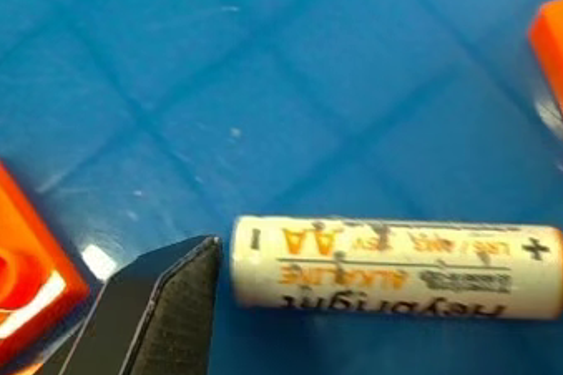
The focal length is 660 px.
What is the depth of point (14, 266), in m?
0.099
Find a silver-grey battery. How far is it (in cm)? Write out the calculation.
Location: (396, 267)
Endpoints: (399, 313), (402, 222)
Size in pixels = sqrt((402 - 399)^2 + (313 - 222)^2) = 91 px
True size ≈ 1.4 cm
Distance = focal length * true size / size in pixels = 660 * 1.4 / 91 = 10.2 cm
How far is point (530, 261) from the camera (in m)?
0.098
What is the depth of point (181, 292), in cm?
8.1
